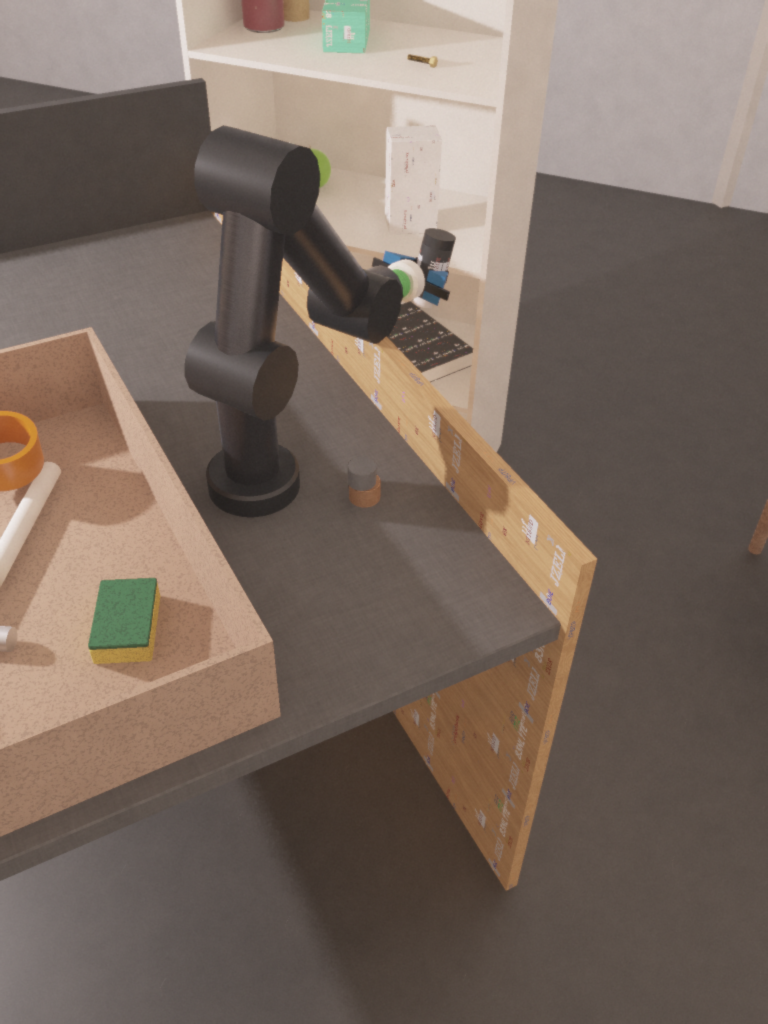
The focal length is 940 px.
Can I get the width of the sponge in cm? 6.7 cm.
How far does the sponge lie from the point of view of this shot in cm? 99.6 cm.
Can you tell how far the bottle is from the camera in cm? 137.9 cm.
